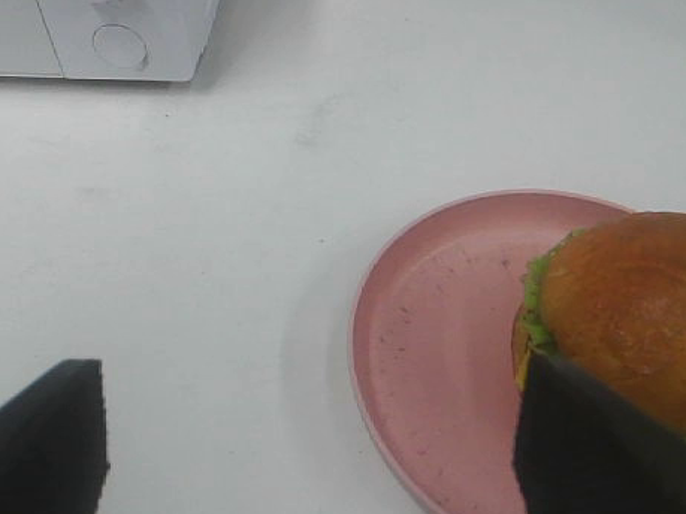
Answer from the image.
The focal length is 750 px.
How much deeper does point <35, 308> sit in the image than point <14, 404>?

The additional distance from the camera to point <35, 308>, beyond point <14, 404>, is 32.4 cm.

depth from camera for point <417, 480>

Point <417, 480> sits 36.5 cm from the camera.

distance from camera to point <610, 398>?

From the viewpoint of this photo, point <610, 398> is 10.6 cm away.

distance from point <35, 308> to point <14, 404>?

A string stretched from point <35, 308> to point <14, 404> would measure 35.0 cm.

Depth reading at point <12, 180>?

From the lens, point <12, 180> is about 48.2 cm away.

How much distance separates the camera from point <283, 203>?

Measured from the camera, point <283, 203> is 46.9 cm away.

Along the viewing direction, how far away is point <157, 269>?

The distance from the camera to point <157, 269> is 43.9 cm.

